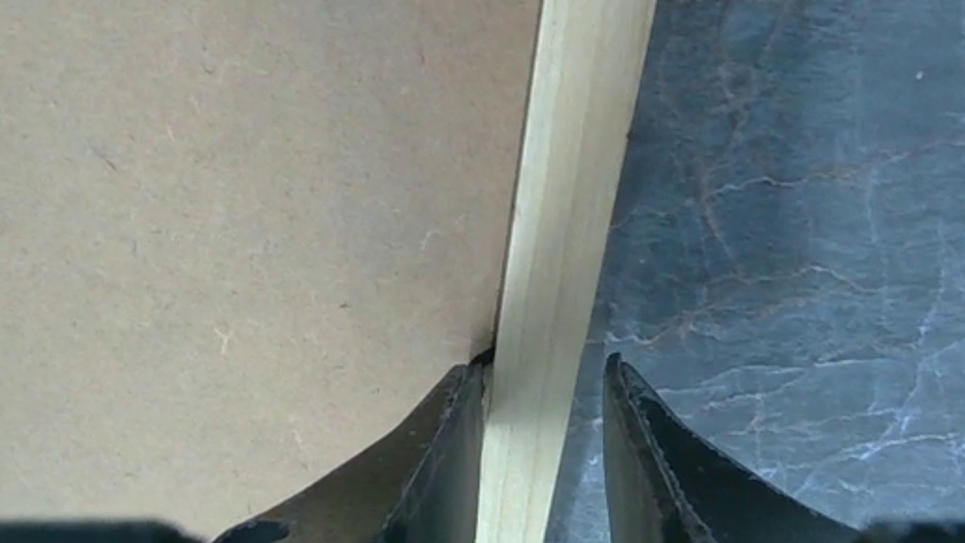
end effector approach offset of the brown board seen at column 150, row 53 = 3 centimeters
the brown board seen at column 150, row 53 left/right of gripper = left
